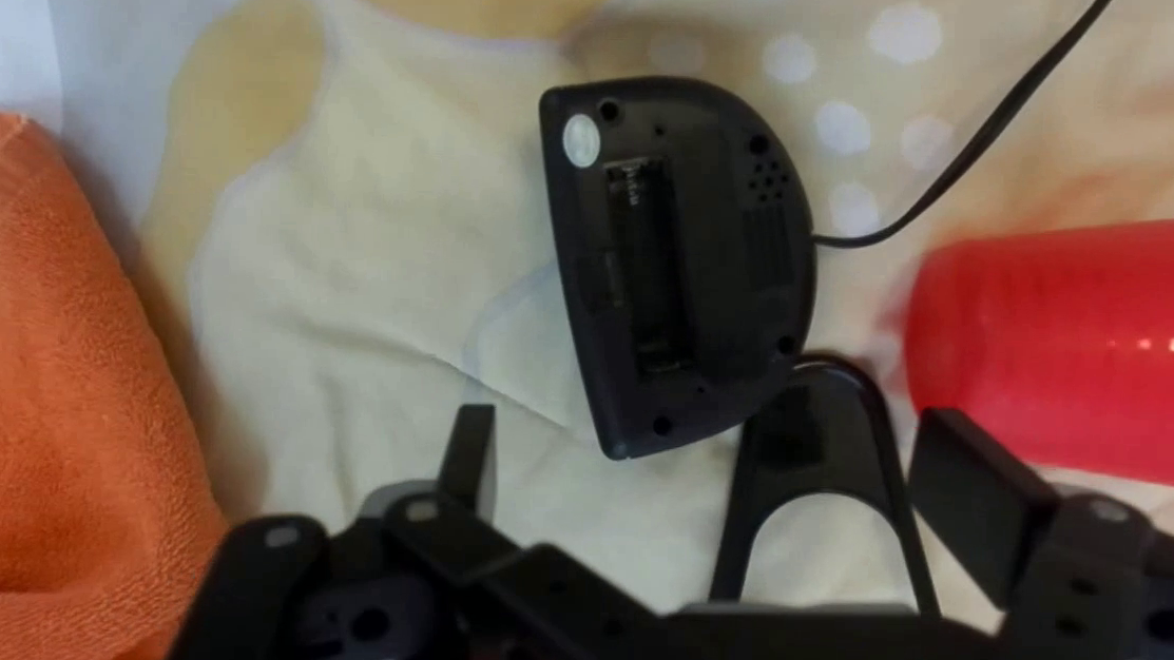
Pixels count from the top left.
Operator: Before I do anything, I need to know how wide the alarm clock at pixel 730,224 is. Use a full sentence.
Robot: Width-wise, the alarm clock at pixel 730,224 comes in at 6.9 cm.
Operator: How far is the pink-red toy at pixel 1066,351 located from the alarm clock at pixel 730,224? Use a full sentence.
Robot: The actual distance between the pink-red toy at pixel 1066,351 and the alarm clock at pixel 730,224 is close to 8.5 cm.
